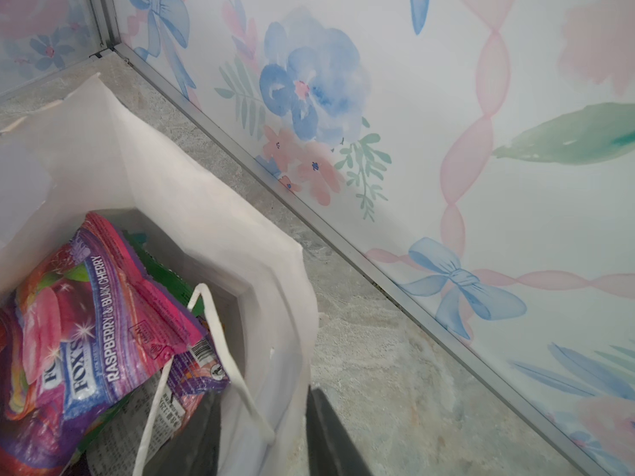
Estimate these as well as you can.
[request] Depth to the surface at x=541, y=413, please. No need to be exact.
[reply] 19 inches.
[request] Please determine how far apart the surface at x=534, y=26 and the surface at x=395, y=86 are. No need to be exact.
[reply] 4 inches.
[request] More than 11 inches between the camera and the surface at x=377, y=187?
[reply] Yes.
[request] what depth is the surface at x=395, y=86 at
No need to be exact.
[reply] 12 inches.
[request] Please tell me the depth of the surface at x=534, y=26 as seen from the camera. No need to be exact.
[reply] 10 inches.
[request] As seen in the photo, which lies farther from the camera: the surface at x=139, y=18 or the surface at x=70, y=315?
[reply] The surface at x=139, y=18.
